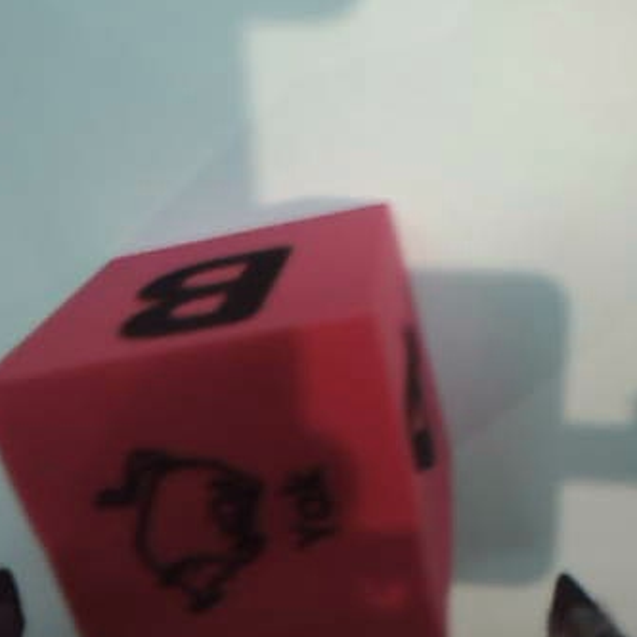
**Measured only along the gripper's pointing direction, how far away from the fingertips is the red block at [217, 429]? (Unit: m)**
about 0.014 metres

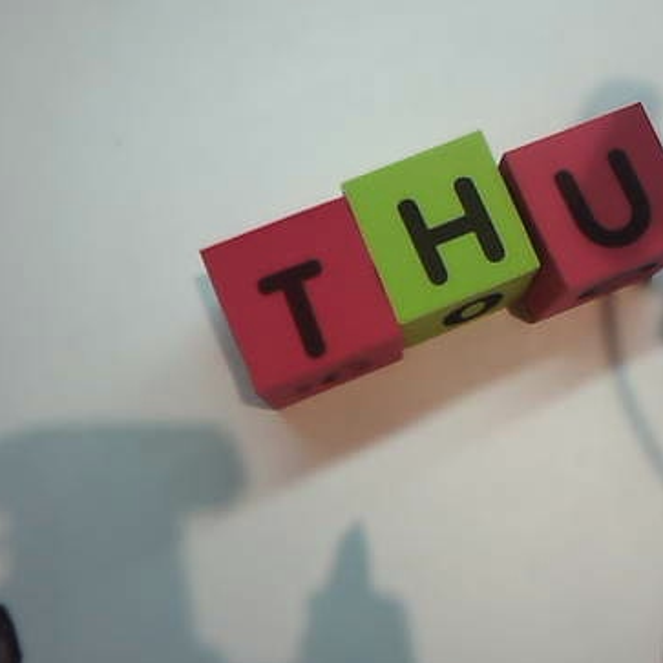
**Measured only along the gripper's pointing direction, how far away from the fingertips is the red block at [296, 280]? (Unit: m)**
about 0.171 metres

